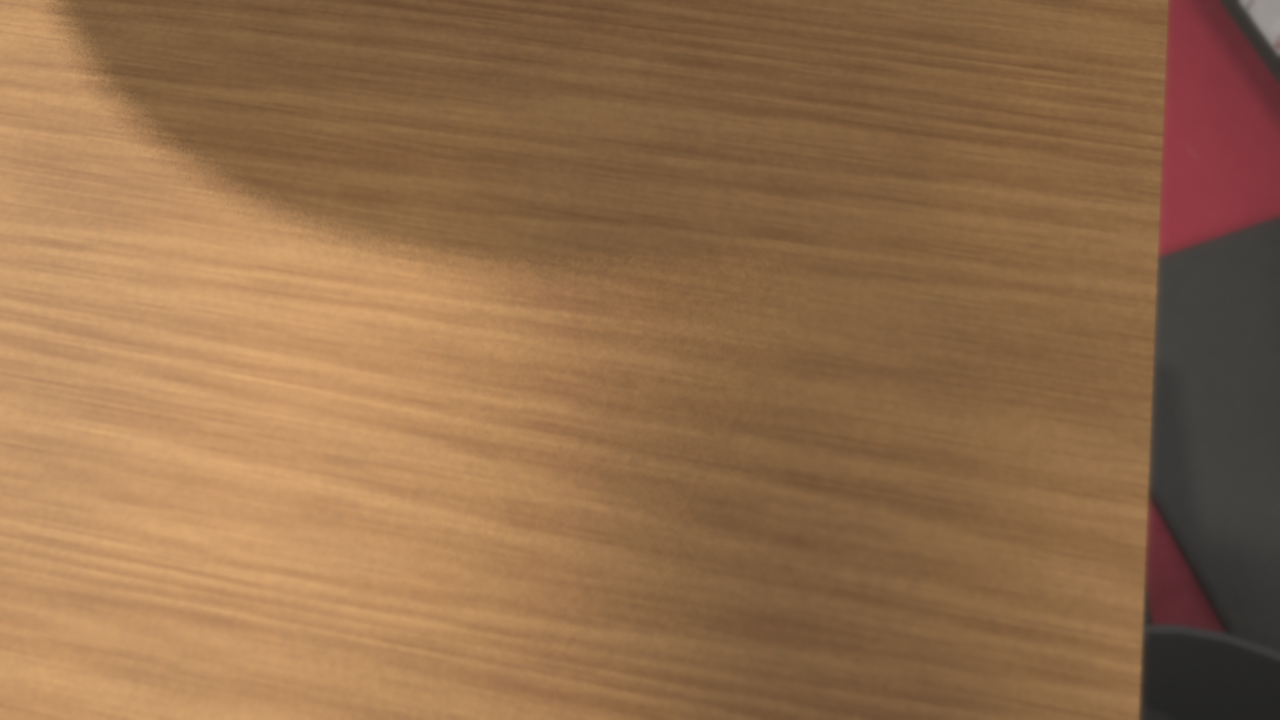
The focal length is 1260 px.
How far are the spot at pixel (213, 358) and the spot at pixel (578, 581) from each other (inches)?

approximately 1.9 inches

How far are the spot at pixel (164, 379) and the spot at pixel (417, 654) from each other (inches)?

approximately 1.7 inches

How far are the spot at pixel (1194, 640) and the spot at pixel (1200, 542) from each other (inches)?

approximately 5.1 inches

